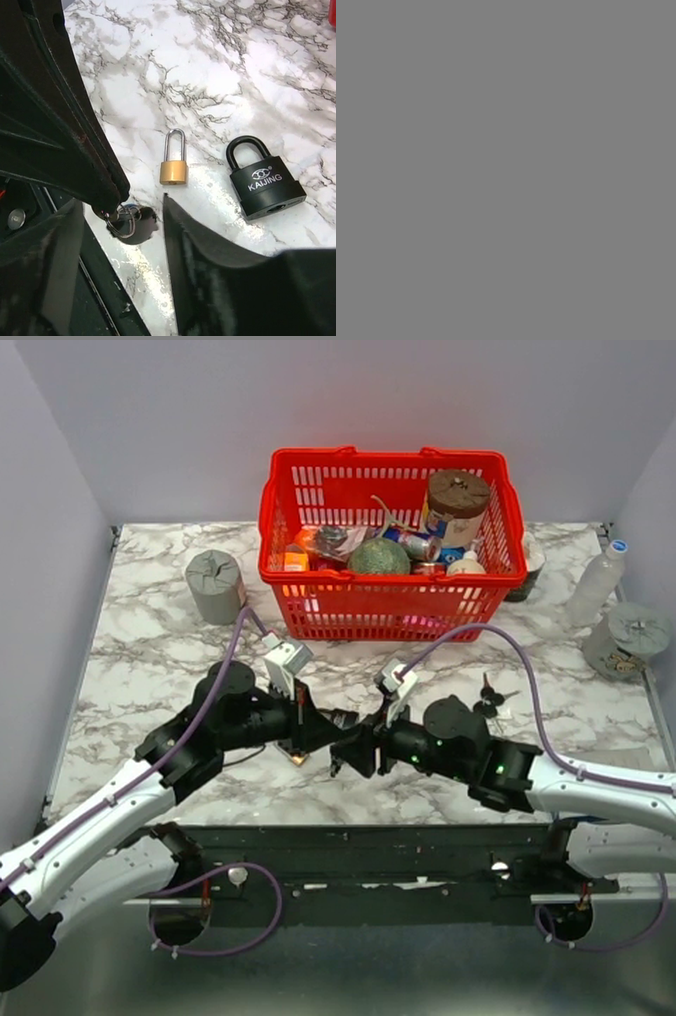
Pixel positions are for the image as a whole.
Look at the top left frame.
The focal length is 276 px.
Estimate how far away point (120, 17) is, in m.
0.474
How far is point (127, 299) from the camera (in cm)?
29.5
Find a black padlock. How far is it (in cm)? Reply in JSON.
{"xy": [265, 183], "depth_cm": 26.2}
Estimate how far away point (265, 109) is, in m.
0.317
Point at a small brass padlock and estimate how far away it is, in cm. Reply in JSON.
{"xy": [173, 171], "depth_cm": 31.4}
